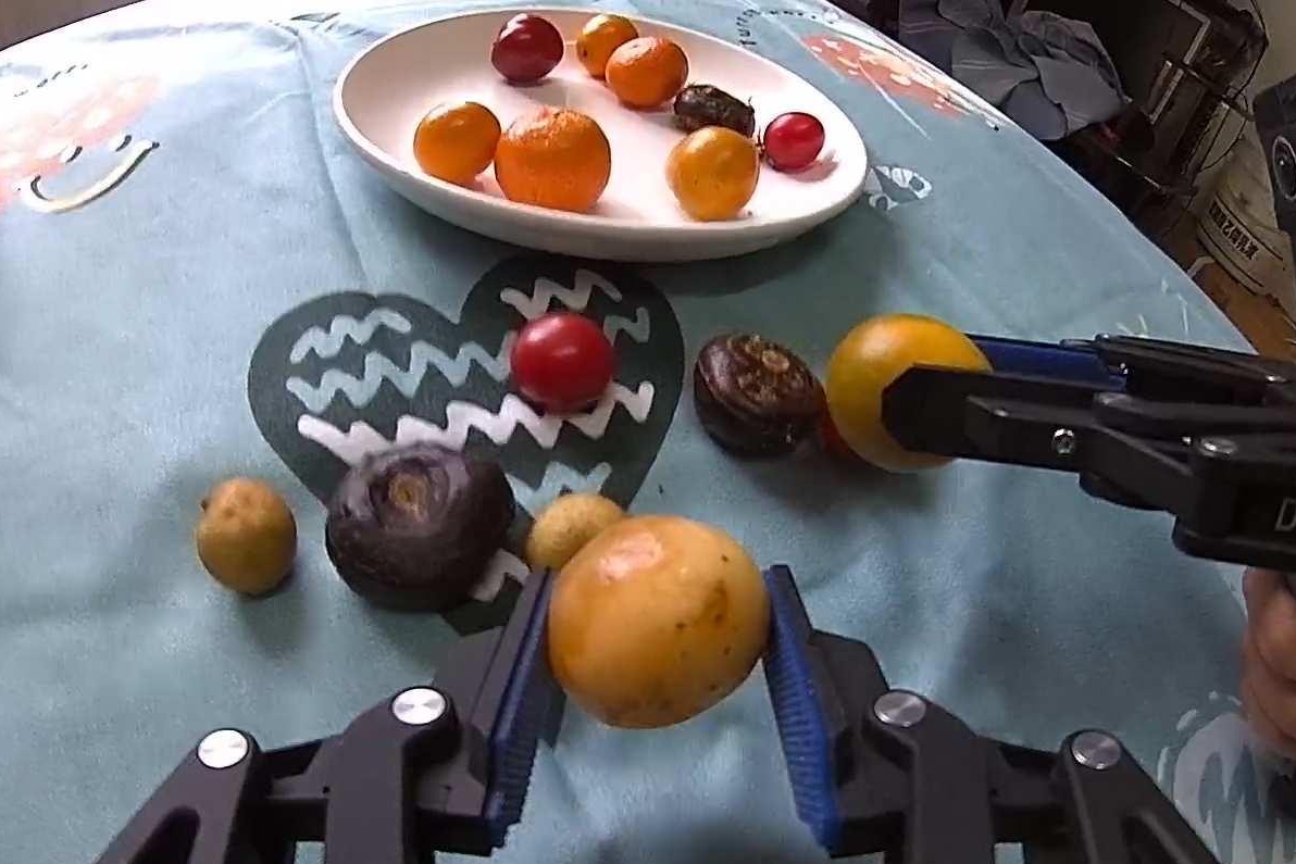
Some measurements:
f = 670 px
How wide does the yellow-orange fruit measure? (Unit: centimetres)
Answer: 3.6
i need the depth for the yellow-orange fruit
(Unit: centimetres)
Answer: 9.6
